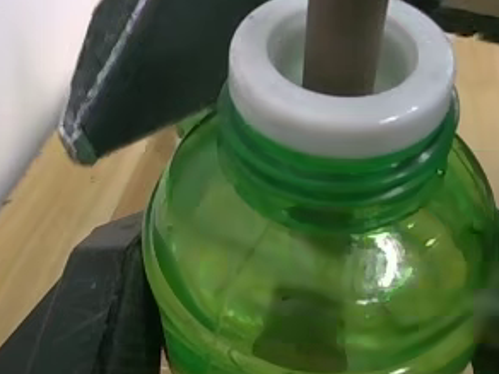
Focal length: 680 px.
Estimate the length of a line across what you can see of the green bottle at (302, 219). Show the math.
Actual size ≈ 3.7 cm
Opposite edges: (163, 179), (493, 274)
Apparent size = √((493 − 163)² + (274 − 179)²) = 343 px
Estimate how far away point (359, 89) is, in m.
0.062
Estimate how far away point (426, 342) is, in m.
0.069
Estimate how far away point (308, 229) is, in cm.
6.4
